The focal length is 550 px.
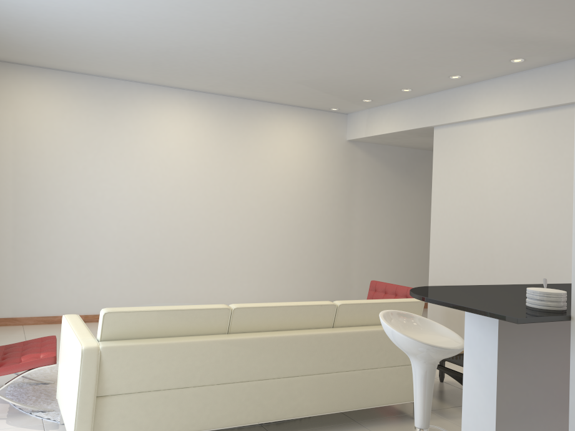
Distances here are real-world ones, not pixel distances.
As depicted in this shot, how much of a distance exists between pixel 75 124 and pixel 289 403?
16.0 ft

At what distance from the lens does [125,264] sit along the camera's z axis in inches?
289

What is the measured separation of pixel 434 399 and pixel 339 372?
54.7 inches

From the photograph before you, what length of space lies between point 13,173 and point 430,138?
5.74 metres

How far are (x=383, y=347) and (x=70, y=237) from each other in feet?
15.1

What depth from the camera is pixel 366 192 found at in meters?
9.14

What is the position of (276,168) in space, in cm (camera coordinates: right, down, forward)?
(-16, -71, 836)

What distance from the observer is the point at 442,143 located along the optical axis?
713cm

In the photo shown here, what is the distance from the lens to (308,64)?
20.0 feet

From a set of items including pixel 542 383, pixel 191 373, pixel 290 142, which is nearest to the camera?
pixel 542 383

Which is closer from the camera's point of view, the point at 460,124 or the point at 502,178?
the point at 502,178

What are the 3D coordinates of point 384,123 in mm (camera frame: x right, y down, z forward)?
(1430, -1348, 8061)

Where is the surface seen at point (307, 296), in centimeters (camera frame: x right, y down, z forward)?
(31, 125, 866)

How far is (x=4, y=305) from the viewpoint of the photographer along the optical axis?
6.69 metres

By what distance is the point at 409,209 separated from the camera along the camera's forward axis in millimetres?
9574

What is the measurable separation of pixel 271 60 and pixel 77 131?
280 cm

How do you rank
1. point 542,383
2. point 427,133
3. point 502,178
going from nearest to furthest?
point 542,383 → point 502,178 → point 427,133

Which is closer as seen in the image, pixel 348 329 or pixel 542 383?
pixel 542 383

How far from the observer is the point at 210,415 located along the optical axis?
349cm

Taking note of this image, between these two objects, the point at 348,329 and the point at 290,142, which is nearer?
the point at 348,329

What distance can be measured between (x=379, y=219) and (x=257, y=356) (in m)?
6.04

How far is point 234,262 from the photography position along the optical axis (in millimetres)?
8075

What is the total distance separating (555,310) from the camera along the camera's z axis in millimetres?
2049
